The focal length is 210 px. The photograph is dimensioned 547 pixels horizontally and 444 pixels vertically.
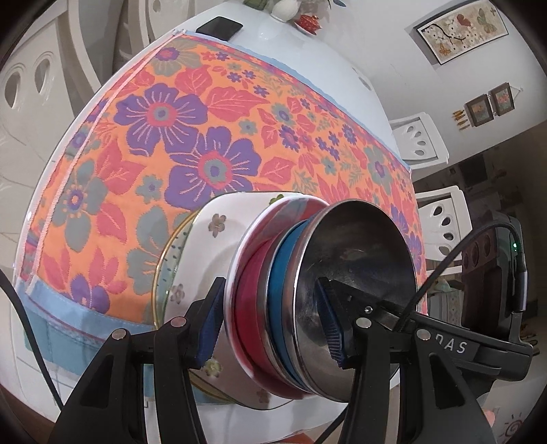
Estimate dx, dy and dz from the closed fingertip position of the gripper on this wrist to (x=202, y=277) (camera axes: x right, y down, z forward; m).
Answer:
(-0.047, -0.001, 0.006)

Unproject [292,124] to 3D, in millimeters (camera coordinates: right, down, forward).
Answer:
(33, -166, 305)

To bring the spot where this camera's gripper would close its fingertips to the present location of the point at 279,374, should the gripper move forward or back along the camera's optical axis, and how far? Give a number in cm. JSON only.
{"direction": "back", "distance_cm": 4.5}

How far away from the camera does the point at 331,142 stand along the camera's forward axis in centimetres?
35.5

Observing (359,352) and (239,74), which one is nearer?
(359,352)

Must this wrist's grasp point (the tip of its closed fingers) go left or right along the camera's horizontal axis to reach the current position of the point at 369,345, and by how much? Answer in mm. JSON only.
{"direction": "right", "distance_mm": 35}

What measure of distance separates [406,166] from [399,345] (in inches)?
27.64

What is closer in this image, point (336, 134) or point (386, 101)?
point (336, 134)

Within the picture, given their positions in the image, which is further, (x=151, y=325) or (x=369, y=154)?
(x=369, y=154)

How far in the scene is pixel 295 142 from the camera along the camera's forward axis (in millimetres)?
295

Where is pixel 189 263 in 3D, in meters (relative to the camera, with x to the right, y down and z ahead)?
(-0.055, 0.024, 0.132)

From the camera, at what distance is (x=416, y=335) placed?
61 millimetres

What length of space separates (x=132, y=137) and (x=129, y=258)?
0.405 feet

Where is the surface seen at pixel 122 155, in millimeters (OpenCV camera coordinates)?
(-146, -71, 159)

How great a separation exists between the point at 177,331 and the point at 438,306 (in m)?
2.252

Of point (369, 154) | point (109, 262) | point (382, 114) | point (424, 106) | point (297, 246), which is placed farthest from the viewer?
point (424, 106)

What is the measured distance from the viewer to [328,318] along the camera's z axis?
0.290ft

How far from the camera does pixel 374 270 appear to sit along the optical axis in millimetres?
145

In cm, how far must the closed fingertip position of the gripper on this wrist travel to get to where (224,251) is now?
4.7

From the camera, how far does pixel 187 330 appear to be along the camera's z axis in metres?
0.070

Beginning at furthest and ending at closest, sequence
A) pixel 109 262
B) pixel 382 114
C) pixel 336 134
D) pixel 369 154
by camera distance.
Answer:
pixel 382 114
pixel 369 154
pixel 336 134
pixel 109 262

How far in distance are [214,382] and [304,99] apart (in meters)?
0.445

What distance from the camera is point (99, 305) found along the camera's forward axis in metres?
0.120

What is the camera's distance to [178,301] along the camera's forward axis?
0.397 feet

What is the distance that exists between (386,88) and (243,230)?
3.994 feet

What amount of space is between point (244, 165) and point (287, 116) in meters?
0.138

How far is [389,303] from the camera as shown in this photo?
105 mm
